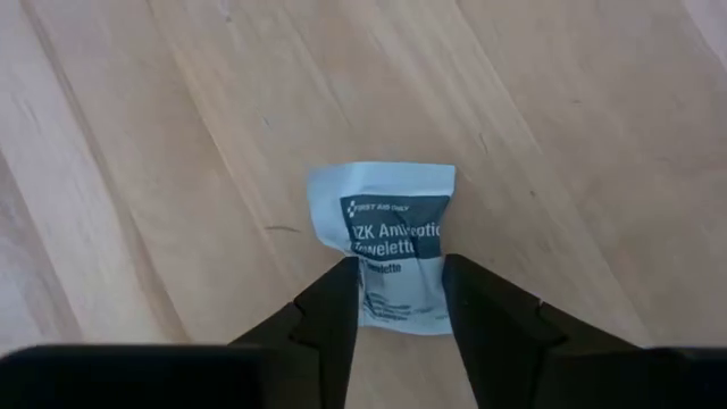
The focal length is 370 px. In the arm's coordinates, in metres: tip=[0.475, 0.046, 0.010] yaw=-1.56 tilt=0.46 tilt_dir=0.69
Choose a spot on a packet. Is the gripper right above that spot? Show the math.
Packet: at (393, 247)
Where the gripper would land: (400, 268)
Error right in the image ≈ -0.001 m
Error up in the image ≈ 0.007 m
Image right, in the arm's axes = (cos(yaw), sin(yaw)) = (cos(-1.56), sin(-1.56)) = (0.011, -1.000)
Image up, in the arm's axes = (-sin(yaw), cos(yaw)) = (1.000, 0.011)
Move = error right × image right + error up × image up = -0.001 × (0.011, -1.000) + 0.007 × (1.000, 0.011) = (0.007, 0.001) m
Goal = tip + move = (0.475, 0.046) + (0.007, 0.001) = (0.482, 0.047) m
Length of the move = √(0.007² + 0.001²) = 0.007 m
Lined up (within 0.02 m)? 0.007 < 0.02, so yes
